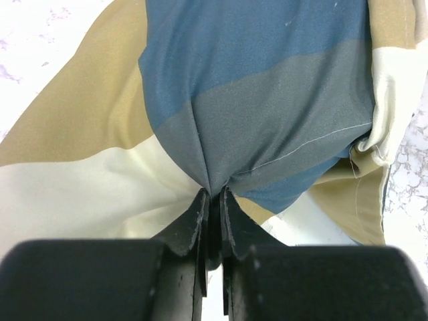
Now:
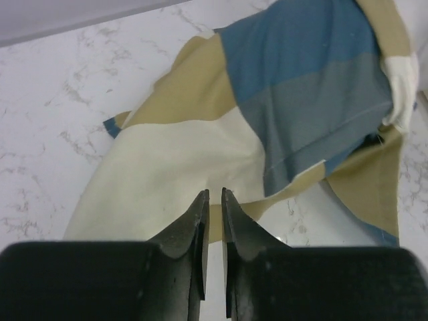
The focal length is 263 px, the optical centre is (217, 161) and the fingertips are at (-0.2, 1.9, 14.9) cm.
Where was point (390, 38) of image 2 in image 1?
[390, 14]
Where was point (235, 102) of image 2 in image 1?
[150, 125]
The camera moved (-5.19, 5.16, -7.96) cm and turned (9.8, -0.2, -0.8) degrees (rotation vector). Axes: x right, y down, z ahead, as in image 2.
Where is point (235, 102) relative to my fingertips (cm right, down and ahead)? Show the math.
In image 1: (150, 125)
Lens distortion: small
With the camera's turn undone = (150, 125) rotated by (-9.8, 0.2, 0.8) degrees = (152, 169)
Parallax in x = 152 - 235 = -83 px
Pixels from centre = 152 - 217 = -65 px
Depth = (focal length · move right - pixels from centre · move ahead) / parallax = (263 · (-5.19) - (-65) · (-7.96)) / (-83) = (-1364.97 - 517.4) / (-83) = -1882.37 / (-83) = 22.7 cm
Right of the camera = (x - centre x) · depth / focal length = (235 - 217) · 22.7 / 263 = 1.6 cm
Down from the camera = (y - centre y) · depth / focal length = (102 - 161) · 22.7 / 263 = -5.1 cm
Offset = (right, down, depth) - fingertips = (1.6, -5.1, 22.7) - (-0.2, 1.9, 14.9) = (1.8, -7.0, 7.8) cm
Between the fingers? no
